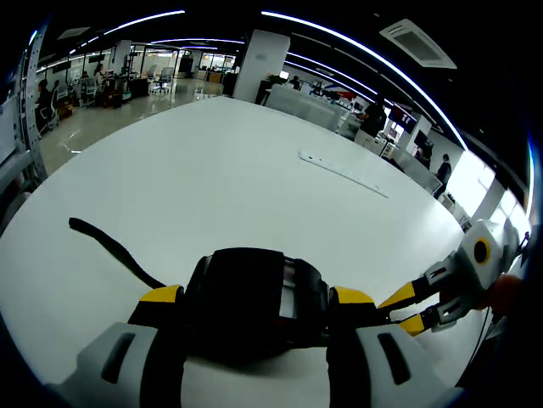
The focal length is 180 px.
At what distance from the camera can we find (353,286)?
183mm

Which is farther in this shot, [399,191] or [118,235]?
[399,191]

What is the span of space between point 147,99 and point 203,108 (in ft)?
14.110

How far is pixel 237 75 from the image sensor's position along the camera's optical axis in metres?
4.066

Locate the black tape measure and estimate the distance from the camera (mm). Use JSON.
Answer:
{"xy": [254, 286], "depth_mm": 71}

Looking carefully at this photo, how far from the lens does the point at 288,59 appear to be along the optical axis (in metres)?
4.512

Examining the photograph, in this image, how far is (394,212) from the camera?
381 millimetres

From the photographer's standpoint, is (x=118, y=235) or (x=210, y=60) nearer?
(x=118, y=235)

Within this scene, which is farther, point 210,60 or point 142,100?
point 210,60

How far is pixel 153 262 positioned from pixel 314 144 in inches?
22.66

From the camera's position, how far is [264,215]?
9.15 inches

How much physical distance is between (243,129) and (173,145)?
0.737ft

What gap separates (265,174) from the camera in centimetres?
31.1

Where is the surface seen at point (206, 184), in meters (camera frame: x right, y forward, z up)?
(-0.083, 0.247, 0.033)

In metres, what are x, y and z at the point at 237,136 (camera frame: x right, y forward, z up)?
(-0.067, 0.419, 0.175)

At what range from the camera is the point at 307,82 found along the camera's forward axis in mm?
4976

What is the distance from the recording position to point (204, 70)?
177.70 inches

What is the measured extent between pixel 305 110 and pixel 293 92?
13.7 centimetres
